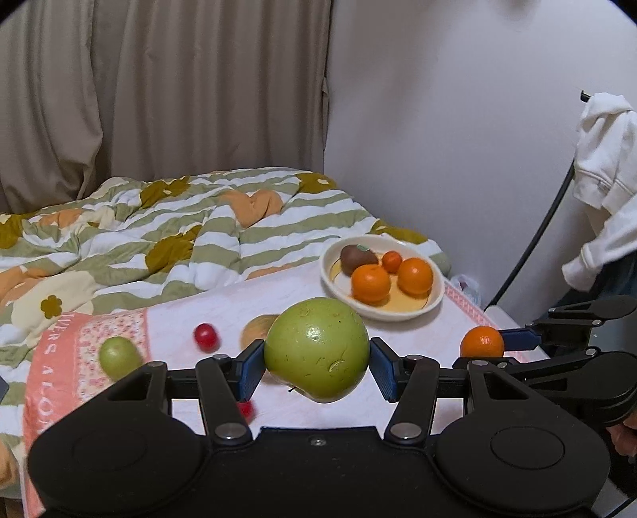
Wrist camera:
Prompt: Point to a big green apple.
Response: (317, 349)

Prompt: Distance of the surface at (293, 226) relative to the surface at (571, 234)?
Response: Approximately 83.7 cm.

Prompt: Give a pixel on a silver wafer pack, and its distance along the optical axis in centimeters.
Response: I can't spot any silver wafer pack.

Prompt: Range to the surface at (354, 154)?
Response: Approximately 125.9 cm.

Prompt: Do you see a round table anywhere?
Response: No.

